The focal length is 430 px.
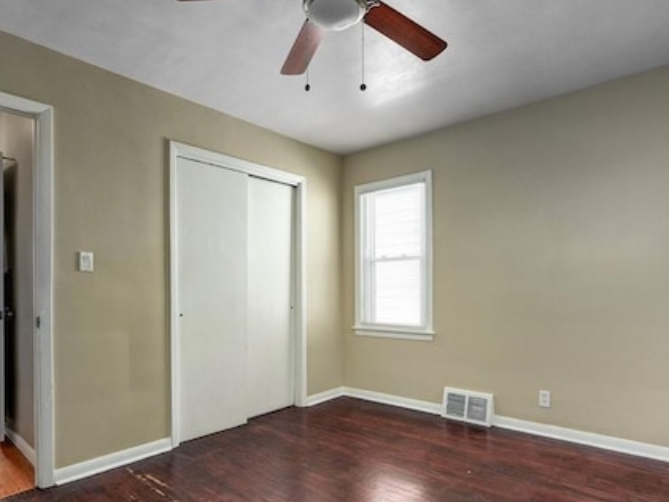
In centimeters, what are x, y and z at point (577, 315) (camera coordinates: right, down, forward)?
(182, 50, 333)

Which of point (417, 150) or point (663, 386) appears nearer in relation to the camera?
point (663, 386)

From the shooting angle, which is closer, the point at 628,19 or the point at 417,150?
the point at 628,19

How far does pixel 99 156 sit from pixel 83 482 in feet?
6.82

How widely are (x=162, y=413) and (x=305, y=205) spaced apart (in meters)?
2.36

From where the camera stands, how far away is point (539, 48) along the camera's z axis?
9.29 ft

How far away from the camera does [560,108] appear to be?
353cm

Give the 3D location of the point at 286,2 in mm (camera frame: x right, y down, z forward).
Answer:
(-248, -1251, 2300)

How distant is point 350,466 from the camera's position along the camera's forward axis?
2810 mm

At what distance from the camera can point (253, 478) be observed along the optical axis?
8.54 feet

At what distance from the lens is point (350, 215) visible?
4821 millimetres

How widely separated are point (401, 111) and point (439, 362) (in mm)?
2249

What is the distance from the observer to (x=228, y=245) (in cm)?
370

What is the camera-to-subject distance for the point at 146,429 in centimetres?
296

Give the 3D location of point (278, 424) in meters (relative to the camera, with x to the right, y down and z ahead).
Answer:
(-0.49, 1.52, 3.66)

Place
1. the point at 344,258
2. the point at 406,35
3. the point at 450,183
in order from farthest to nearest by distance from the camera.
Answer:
the point at 344,258, the point at 450,183, the point at 406,35

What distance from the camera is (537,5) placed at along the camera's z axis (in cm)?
241

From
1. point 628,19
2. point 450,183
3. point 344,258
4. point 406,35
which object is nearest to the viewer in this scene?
point 406,35

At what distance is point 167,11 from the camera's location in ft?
7.76

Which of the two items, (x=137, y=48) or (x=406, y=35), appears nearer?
(x=406, y=35)

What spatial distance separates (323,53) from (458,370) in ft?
9.22

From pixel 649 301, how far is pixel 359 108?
252cm

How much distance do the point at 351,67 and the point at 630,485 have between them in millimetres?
3093
